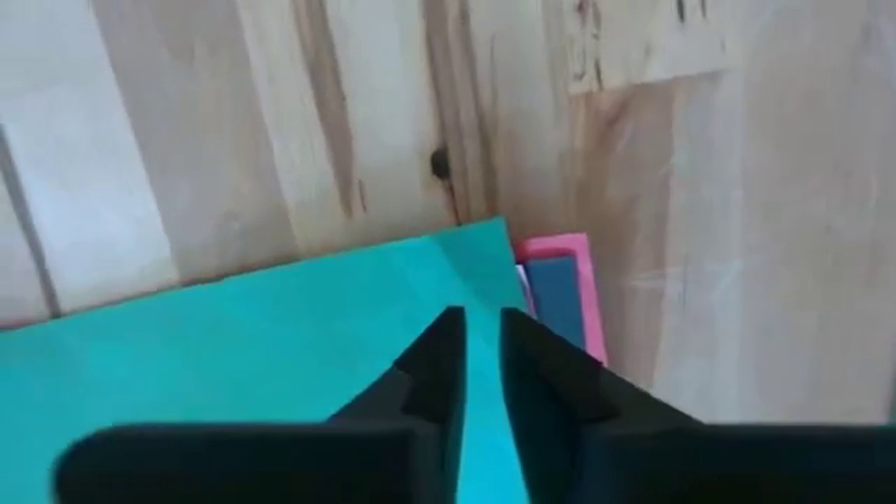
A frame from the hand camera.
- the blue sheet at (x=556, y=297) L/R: Right.
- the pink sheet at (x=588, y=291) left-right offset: Right: 31 mm.
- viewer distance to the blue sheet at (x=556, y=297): 132 mm.
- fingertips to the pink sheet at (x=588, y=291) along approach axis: 25 mm.
